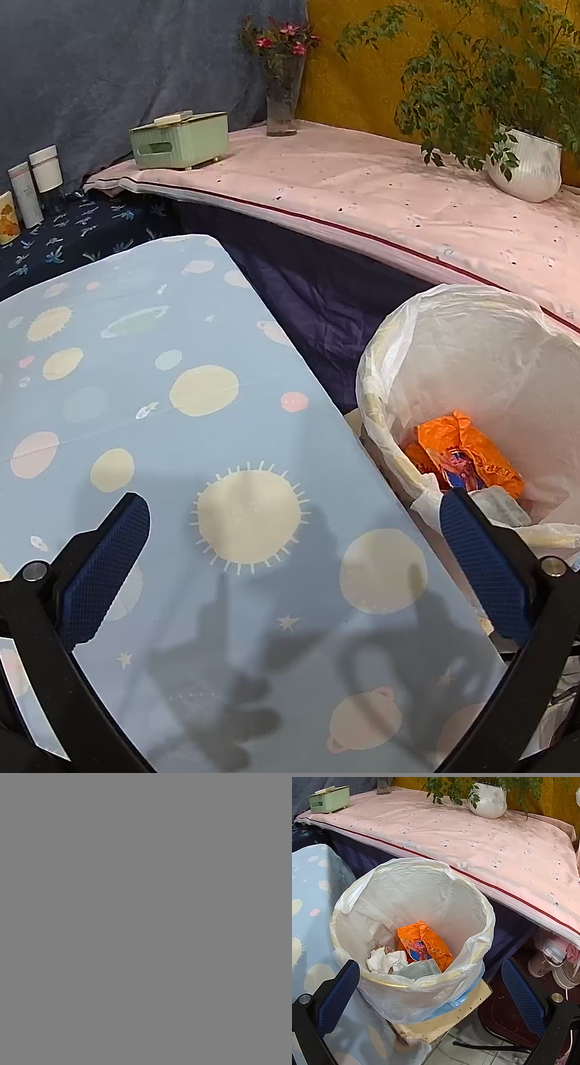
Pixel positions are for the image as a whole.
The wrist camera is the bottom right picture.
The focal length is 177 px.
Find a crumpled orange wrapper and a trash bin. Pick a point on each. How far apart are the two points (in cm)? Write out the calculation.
Crumpled orange wrapper: at (427, 943), depth ≈ 41.3 cm
Trash bin: at (413, 937), depth ≈ 42.6 cm
Offset across the image ≈ 3.7 cm
Depth offset = 42.6 − 41.3 = 1.3 cm
Distance = √(offset across the image² + depth offset²) = √(3.7² + 1.3²) = 3.9 cm
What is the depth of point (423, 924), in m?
0.426
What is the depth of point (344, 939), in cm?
24.0
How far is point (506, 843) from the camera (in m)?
0.425
